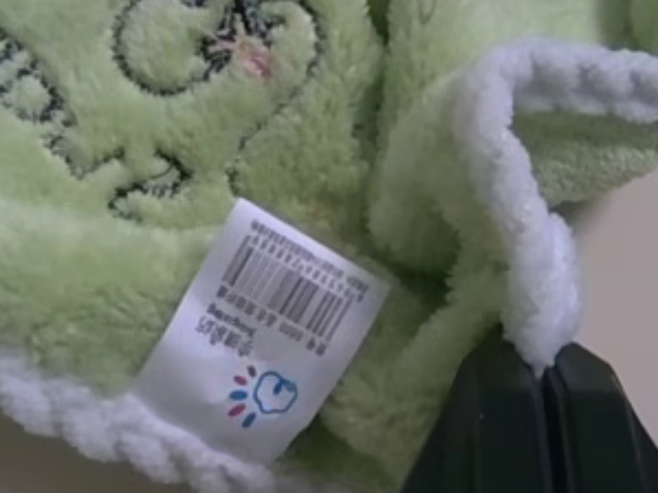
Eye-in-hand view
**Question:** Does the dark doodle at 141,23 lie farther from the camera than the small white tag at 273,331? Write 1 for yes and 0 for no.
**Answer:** 1

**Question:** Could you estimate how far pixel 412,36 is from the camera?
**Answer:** Approx. 14 centimeters

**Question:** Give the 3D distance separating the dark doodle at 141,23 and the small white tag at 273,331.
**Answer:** Approx. 6 centimeters

